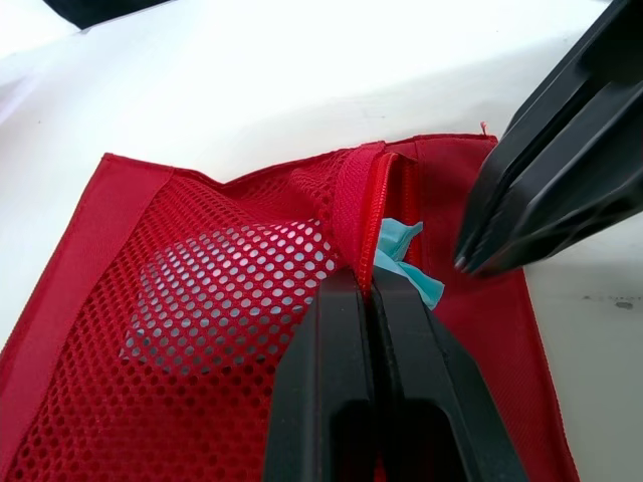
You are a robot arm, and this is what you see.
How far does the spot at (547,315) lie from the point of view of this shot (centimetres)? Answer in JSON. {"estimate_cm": 11.7}
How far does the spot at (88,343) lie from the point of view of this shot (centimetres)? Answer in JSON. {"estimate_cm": 12.8}
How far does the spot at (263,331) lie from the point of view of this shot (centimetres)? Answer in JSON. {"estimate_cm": 10.7}
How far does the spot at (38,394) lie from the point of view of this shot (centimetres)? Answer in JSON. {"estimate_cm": 12.8}
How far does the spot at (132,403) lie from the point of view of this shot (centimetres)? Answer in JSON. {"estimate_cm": 10.9}
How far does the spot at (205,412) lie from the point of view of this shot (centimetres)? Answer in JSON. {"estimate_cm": 10.3}
